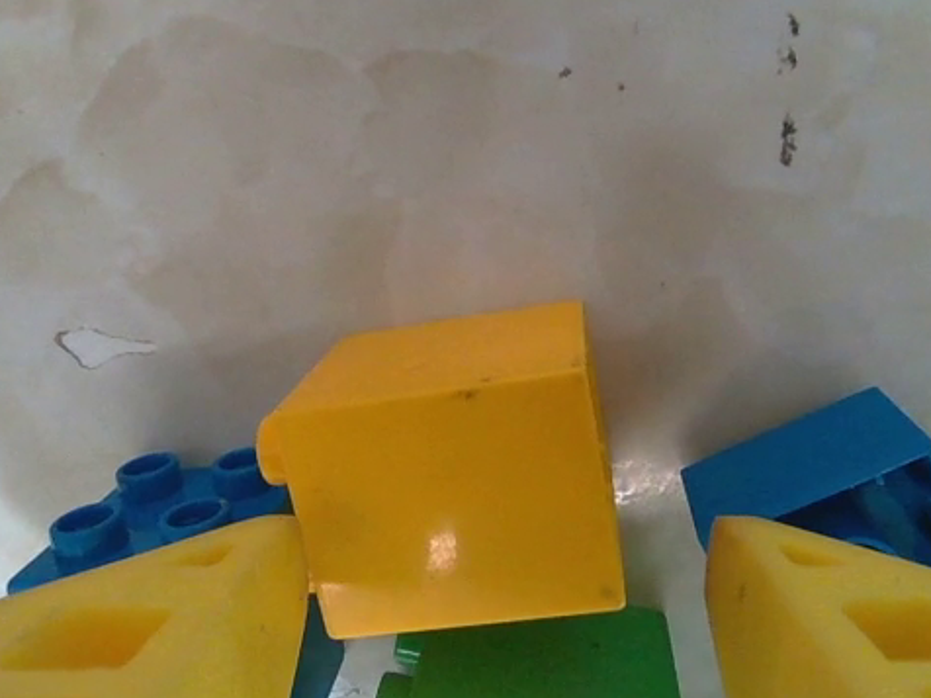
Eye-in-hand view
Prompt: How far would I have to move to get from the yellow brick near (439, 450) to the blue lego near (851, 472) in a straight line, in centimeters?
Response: I'd say 5.3 centimeters.

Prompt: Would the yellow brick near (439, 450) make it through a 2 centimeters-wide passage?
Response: No.

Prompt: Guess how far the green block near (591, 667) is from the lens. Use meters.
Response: About 0.113 meters from the camera.

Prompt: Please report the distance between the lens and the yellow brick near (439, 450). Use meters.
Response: The camera is 0.090 meters from the yellow brick near (439, 450).

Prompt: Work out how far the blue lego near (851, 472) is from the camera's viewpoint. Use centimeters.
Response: Close to 9.8 centimeters.

